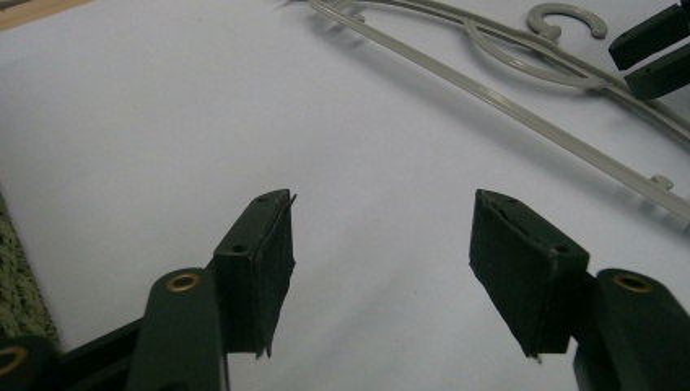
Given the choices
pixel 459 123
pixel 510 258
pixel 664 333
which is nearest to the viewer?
pixel 664 333

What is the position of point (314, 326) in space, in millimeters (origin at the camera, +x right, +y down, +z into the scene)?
(-14, 60, 160)

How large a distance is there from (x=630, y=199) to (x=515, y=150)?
68 mm

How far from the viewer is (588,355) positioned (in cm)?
6.4

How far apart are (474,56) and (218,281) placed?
0.278 meters

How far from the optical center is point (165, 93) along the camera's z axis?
25.4 cm

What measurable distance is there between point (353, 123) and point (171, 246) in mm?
133

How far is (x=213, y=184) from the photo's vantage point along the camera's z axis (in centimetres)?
20.7

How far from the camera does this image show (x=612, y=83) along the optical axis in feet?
0.834

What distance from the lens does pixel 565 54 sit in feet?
0.896

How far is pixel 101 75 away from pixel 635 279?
1.084ft

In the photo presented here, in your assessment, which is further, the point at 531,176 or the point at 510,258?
the point at 531,176

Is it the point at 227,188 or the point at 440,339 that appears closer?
the point at 440,339

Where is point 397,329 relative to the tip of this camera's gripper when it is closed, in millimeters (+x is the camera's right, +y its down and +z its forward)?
(14, 53, 46)

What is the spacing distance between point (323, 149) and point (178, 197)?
9.0 centimetres

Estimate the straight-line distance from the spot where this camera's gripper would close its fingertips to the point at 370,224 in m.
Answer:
0.079

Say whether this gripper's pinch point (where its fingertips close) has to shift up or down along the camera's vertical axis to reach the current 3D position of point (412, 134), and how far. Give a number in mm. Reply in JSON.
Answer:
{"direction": "up", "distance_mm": 47}

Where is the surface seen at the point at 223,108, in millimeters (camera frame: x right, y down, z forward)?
(-85, -61, 245)

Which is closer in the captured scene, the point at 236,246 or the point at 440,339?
the point at 236,246

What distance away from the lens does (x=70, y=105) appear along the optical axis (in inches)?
9.73

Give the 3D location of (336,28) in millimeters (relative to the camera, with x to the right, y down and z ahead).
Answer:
(-8, -143, 303)

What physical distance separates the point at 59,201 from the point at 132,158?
45mm

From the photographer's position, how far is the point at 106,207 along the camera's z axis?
0.198 metres

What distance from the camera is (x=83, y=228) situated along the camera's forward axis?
0.623 feet

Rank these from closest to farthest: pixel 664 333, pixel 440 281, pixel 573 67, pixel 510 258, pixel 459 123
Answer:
pixel 664 333 < pixel 510 258 < pixel 440 281 < pixel 459 123 < pixel 573 67

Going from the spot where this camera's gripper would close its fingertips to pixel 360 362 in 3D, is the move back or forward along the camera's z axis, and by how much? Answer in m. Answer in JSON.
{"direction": "forward", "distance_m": 0.038}

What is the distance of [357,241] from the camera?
0.608 ft
